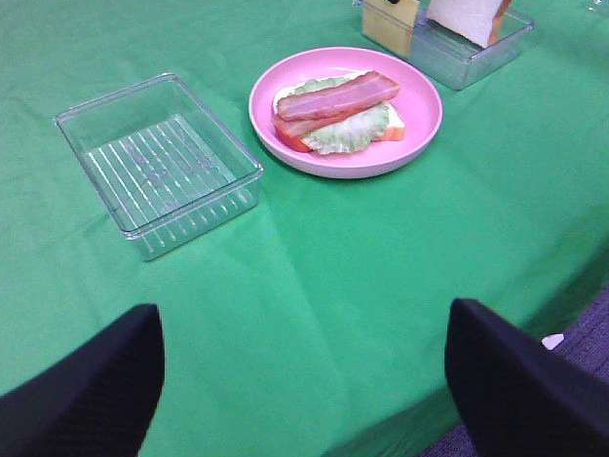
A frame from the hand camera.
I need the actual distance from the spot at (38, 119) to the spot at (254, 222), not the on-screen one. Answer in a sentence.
The distance from the spot at (38, 119) to the spot at (254, 222) is 30.0 centimetres.
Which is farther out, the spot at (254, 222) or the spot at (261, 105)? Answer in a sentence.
Of the spot at (254, 222) and the spot at (261, 105), the more distant from the viewpoint is the spot at (261, 105).
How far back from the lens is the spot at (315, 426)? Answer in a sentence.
The image puts the spot at (315, 426) at a depth of 34.5 centimetres.
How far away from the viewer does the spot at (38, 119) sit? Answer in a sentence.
Seen from the camera, the spot at (38, 119) lies at a depth of 55.2 centimetres.
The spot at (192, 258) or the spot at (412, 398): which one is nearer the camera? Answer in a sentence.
Comparing the spot at (192, 258) and the spot at (412, 398), the smaller distance from the camera belongs to the spot at (412, 398).
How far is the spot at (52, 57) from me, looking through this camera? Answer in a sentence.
From the lens, the spot at (52, 57) is about 63.2 centimetres away.
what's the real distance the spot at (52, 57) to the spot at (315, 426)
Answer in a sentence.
Going straight from the spot at (52, 57) to the spot at (315, 426) covers 57.6 centimetres.
